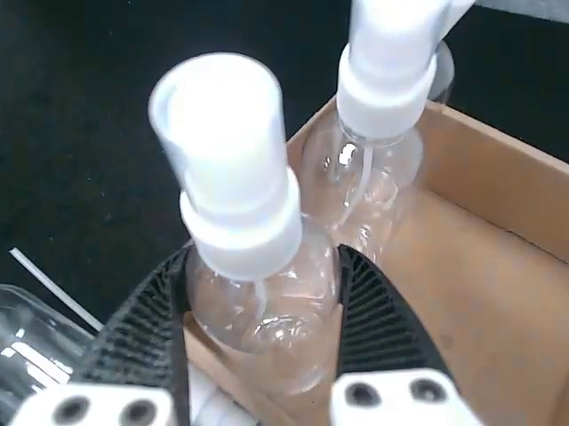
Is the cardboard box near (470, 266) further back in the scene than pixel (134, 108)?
No

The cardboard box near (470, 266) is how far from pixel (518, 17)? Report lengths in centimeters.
They're about 19.9cm apart.

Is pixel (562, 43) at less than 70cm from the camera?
Yes

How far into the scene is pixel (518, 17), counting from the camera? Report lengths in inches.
Approximately 11.1in.

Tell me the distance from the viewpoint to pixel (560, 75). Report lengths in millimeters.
It's 251mm away.

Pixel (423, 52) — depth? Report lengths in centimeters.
Approximately 8.5cm.

